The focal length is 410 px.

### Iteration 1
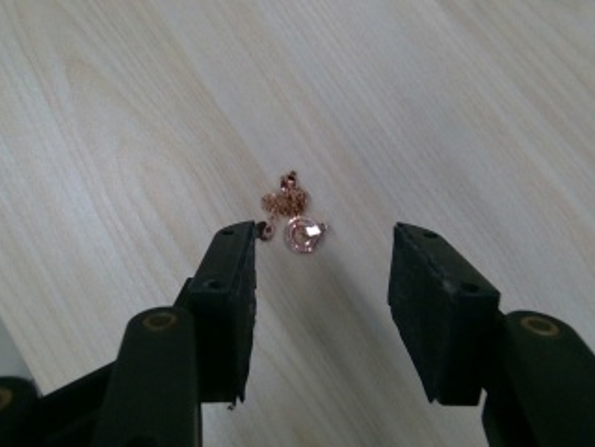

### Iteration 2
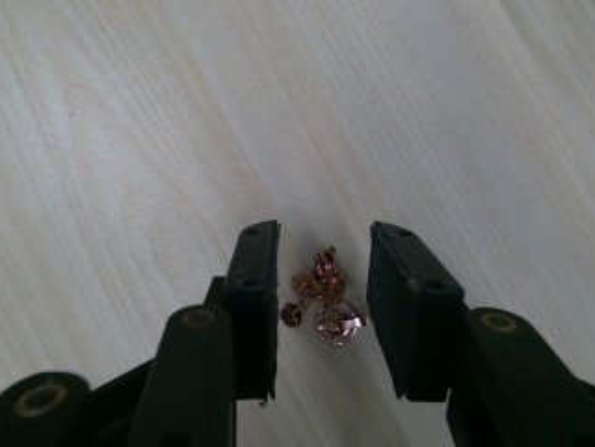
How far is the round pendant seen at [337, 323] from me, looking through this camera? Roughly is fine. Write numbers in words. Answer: Twelve centimetres.
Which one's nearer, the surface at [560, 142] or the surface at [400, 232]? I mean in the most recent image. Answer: The surface at [400, 232].
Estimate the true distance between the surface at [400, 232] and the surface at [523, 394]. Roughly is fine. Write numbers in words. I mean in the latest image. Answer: Four centimetres.
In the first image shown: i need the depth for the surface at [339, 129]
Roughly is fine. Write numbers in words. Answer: Fifteen centimetres.
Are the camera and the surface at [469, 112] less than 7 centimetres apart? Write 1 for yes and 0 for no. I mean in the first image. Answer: 0
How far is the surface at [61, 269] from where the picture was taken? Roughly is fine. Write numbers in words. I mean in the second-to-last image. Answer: Fourteen centimetres.
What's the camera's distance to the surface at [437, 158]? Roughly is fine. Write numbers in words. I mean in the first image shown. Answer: Fourteen centimetres.
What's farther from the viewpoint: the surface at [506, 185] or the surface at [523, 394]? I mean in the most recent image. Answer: The surface at [506, 185].
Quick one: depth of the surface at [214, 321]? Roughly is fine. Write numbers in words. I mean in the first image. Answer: Seven centimetres.
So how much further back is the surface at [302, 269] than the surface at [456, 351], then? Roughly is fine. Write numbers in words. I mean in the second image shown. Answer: Five centimetres.
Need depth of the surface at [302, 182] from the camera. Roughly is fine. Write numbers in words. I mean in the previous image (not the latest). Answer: Fourteen centimetres.
